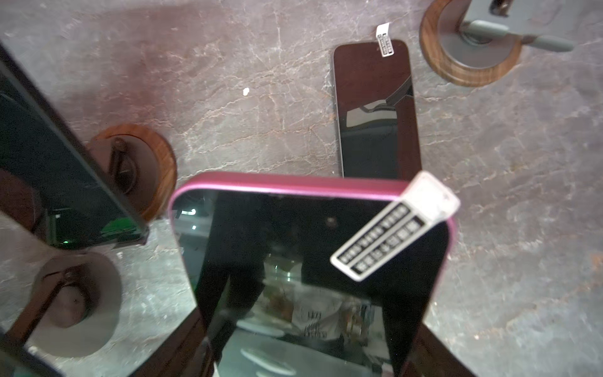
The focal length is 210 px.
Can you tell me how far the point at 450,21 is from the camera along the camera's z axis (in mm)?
200

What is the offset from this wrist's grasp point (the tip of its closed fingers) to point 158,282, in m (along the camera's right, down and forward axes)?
(-0.123, 0.033, 0.094)

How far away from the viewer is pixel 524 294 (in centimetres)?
18.2

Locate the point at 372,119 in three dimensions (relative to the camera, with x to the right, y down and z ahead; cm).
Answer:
(6.8, -5.4, 19.2)

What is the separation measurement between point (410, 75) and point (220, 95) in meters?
0.180

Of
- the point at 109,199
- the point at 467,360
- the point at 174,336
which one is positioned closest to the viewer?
the point at 174,336

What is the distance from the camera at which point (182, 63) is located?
211mm

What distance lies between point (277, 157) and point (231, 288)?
142 millimetres

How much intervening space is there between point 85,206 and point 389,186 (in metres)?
0.186

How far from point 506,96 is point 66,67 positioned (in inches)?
17.06

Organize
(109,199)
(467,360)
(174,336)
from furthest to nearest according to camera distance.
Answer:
(467,360) > (109,199) > (174,336)

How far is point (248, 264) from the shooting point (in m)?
0.061

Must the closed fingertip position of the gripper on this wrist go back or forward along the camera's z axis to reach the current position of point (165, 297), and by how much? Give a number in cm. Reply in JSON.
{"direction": "forward", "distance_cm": 9.3}

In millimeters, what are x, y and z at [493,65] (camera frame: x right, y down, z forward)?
(181, -102, 195)

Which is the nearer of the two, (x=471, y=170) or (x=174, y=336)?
(x=174, y=336)

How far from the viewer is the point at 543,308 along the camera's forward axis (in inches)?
7.11

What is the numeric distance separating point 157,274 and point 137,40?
0.712ft

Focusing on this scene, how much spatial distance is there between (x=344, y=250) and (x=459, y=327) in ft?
0.670

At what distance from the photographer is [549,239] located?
18.6cm

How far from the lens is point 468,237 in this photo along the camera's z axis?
0.617 feet

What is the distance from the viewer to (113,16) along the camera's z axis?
0.218 metres

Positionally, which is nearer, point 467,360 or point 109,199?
point 109,199

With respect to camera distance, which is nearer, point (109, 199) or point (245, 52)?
point (109, 199)

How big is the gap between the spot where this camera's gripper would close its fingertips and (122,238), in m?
0.150

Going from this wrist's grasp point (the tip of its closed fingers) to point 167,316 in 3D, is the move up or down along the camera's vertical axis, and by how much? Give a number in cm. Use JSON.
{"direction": "down", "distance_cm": 5.9}

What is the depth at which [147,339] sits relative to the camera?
7.22 inches

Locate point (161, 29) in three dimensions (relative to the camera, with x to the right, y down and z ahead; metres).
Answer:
(-0.138, -0.147, 0.216)
